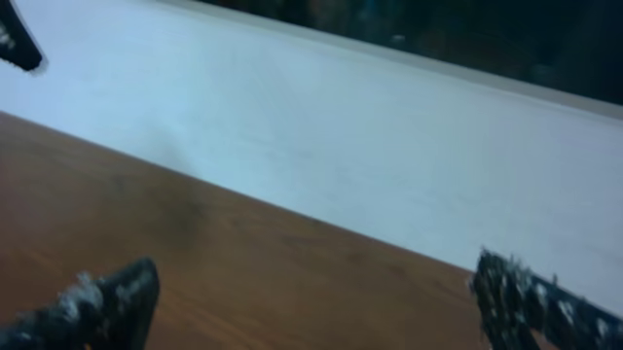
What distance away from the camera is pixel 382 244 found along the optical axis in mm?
685

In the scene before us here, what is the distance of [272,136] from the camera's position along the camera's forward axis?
672 millimetres

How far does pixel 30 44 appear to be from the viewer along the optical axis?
25.4 centimetres

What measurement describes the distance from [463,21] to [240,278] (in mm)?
578

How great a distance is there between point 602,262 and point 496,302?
749 millimetres

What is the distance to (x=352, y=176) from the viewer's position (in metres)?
0.66

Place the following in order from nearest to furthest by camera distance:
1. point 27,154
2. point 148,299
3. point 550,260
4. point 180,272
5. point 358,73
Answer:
point 148,299, point 180,272, point 358,73, point 550,260, point 27,154

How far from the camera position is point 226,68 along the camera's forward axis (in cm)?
64.0

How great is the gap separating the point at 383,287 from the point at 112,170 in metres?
0.63

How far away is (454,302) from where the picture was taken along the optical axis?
22.38 inches

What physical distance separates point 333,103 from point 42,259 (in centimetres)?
53.8

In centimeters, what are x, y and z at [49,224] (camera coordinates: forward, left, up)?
(52.7, 43.7, -8.5)

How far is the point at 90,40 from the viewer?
0.69 meters

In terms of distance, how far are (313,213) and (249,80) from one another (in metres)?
0.32

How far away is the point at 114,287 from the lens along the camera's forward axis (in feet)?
0.25

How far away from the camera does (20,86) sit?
2.565 ft

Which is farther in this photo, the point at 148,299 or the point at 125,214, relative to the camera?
the point at 125,214

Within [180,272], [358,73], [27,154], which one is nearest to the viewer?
[180,272]

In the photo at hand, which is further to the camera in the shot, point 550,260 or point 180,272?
point 550,260

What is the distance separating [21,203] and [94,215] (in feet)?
0.41

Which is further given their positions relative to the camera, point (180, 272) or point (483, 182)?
point (483, 182)

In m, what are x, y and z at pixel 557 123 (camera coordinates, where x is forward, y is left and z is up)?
(0.540, -0.429, 0.086)

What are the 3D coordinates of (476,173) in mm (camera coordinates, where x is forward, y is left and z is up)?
(602, -321, 0)
